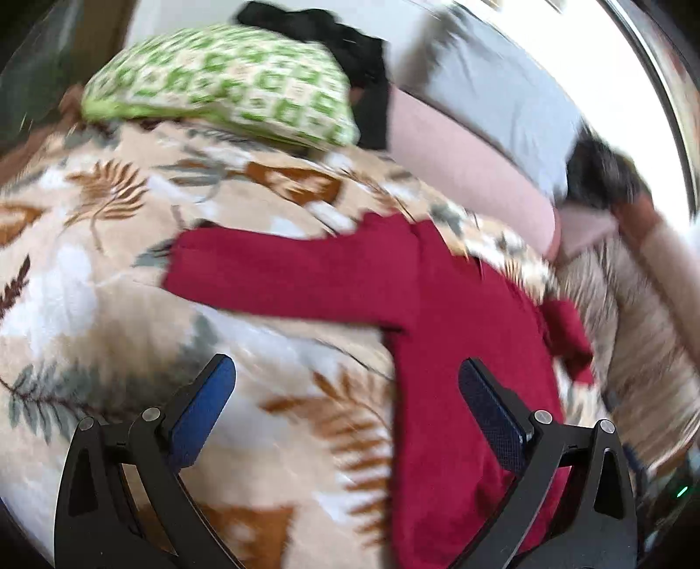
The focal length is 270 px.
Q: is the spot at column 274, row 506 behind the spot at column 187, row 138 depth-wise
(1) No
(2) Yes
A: (1)
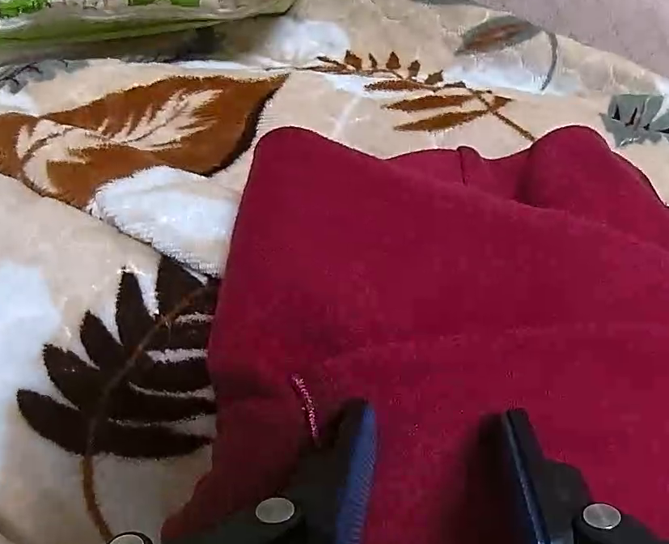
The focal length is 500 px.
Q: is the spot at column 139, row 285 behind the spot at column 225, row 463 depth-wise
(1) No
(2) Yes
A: (2)
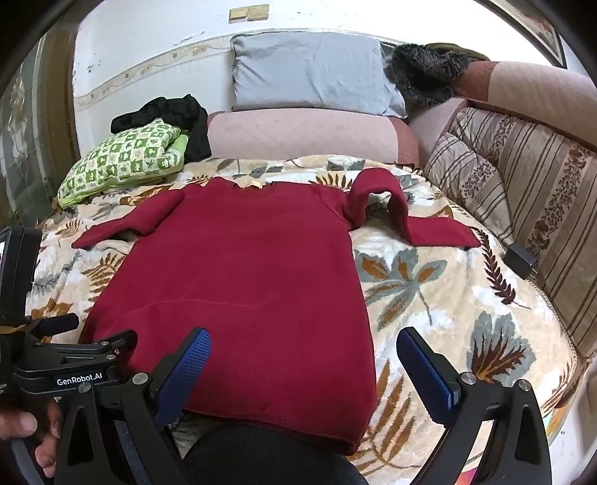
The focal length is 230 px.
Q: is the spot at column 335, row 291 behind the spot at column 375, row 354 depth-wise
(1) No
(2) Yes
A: (2)
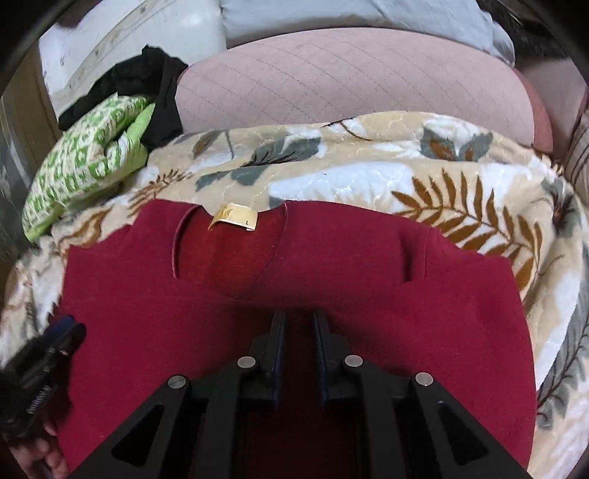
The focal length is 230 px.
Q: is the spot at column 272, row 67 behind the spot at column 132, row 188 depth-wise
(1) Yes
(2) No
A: (2)
